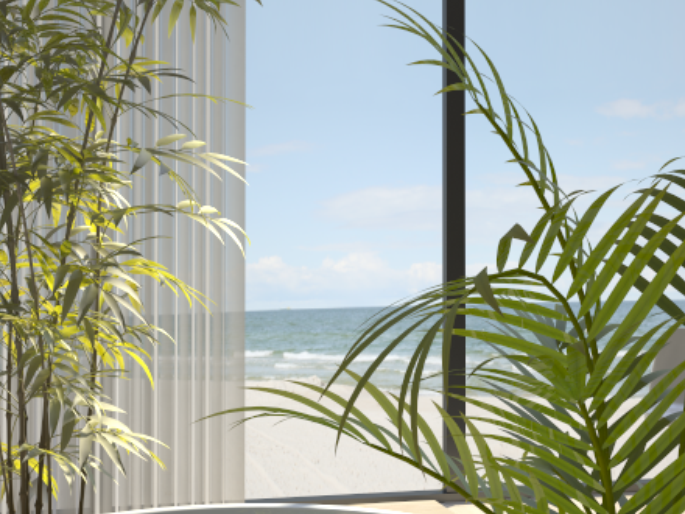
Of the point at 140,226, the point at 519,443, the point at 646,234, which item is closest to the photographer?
the point at 519,443

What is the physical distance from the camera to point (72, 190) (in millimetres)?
2387

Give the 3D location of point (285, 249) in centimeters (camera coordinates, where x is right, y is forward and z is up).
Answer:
(-64, 1559, 8)

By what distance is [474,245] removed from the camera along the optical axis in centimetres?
1579

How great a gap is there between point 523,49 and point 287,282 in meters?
3.82

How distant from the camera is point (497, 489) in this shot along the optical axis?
149 cm

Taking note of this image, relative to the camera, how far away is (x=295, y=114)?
15.6 metres

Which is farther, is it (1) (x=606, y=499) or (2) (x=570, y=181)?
(2) (x=570, y=181)

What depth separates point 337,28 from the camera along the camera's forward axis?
15621 millimetres

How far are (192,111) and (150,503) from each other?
1.40 meters

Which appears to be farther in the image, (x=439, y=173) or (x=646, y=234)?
(x=439, y=173)

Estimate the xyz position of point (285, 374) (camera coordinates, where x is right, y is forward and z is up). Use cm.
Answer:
(-64, 1562, -132)

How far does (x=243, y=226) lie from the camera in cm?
499

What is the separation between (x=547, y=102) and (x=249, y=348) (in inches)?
173

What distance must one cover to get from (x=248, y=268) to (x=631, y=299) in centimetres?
440

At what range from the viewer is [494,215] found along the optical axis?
1578cm

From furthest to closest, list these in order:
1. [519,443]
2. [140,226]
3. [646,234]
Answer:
[140,226], [646,234], [519,443]

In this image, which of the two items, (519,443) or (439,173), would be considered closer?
(519,443)

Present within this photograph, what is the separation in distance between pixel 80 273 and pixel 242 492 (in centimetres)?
287

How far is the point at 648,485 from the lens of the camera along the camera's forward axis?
1.38 metres

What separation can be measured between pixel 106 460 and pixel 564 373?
392 centimetres

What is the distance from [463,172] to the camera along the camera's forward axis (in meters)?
5.31

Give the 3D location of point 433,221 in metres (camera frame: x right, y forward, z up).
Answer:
(1.05, 15.77, 0.40)
